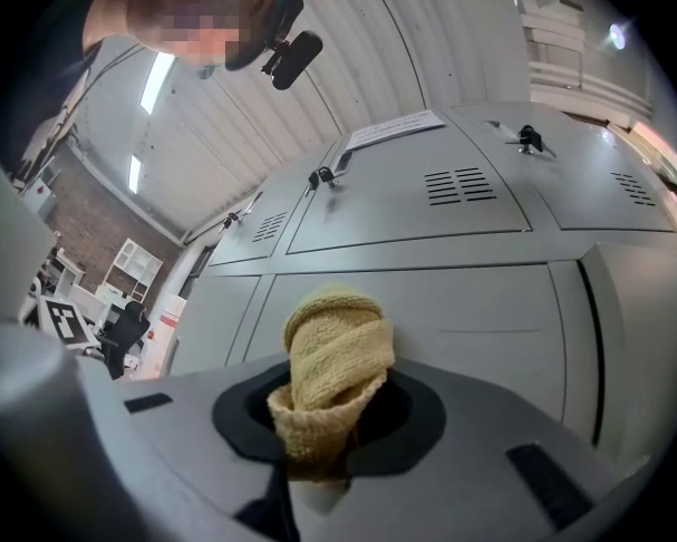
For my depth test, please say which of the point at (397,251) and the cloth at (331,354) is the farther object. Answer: point at (397,251)
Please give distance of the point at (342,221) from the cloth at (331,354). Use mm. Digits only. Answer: 166
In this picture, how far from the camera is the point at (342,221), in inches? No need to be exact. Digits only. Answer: 8
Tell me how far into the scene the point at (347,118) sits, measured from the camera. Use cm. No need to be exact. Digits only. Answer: 112
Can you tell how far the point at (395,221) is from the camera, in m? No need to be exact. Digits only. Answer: 0.16
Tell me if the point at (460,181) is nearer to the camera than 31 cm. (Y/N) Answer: Y.
